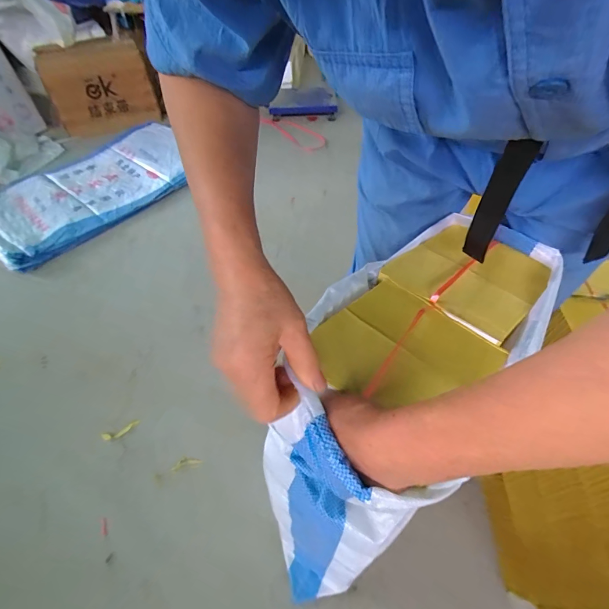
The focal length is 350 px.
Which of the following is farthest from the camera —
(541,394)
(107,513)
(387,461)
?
(107,513)

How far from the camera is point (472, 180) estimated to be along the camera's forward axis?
0.460m

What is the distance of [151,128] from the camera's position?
6.378ft

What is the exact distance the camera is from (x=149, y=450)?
0.875 meters

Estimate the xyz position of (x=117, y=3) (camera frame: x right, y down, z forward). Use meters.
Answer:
(-0.985, -1.586, 1.851)

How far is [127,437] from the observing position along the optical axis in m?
0.888

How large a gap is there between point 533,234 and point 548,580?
57.5cm

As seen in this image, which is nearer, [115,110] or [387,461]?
[387,461]

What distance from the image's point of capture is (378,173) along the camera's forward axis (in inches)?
19.85

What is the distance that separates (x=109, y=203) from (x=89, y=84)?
1015 mm

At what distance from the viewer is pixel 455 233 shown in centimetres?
53.1

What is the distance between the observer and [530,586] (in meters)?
0.628

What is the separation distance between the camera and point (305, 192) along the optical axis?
202.0 cm

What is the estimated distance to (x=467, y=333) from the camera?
0.397m

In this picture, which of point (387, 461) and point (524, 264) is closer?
point (387, 461)

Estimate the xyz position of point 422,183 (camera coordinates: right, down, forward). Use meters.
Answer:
(0.160, -0.164, 0.478)

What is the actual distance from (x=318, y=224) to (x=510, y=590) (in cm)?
179.1

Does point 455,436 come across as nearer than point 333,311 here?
Yes

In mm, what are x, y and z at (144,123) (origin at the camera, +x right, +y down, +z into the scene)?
(-905, -1020, 1986)

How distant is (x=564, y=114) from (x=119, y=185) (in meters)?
1.797

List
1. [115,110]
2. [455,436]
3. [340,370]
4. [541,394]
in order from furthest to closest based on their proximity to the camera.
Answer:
[115,110] > [340,370] > [455,436] > [541,394]

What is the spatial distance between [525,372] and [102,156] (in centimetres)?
211.1

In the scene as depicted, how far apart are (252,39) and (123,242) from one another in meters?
1.236
